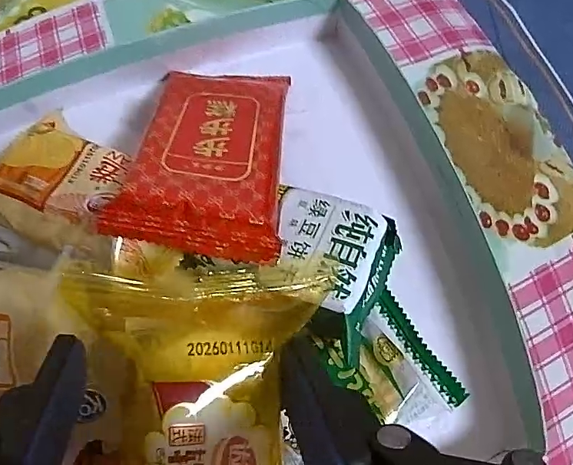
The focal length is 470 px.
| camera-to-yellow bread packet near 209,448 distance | 10.2cm |
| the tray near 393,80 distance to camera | 20.1cm |
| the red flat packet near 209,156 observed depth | 16.3cm |
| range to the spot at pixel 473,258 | 17.8cm |
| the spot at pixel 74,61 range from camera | 19.6cm |
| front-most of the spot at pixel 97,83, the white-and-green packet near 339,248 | the white-and-green packet near 339,248 |
